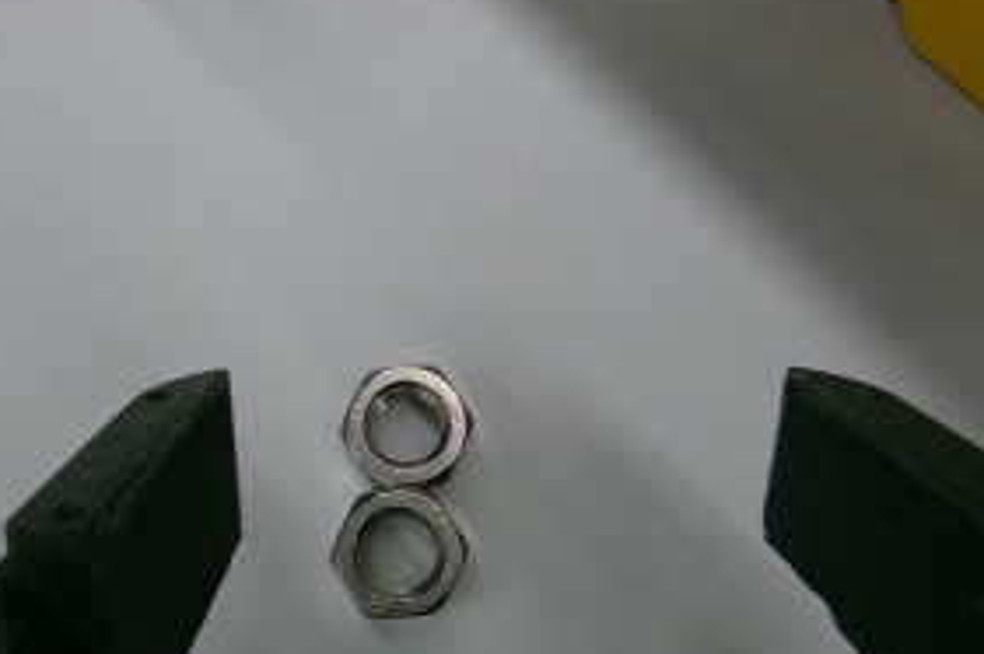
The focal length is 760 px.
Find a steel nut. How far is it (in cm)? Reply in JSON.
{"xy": [386, 603], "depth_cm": 12.5}
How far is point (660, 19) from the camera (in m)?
0.158
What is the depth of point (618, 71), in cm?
15.6
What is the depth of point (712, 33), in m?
0.157
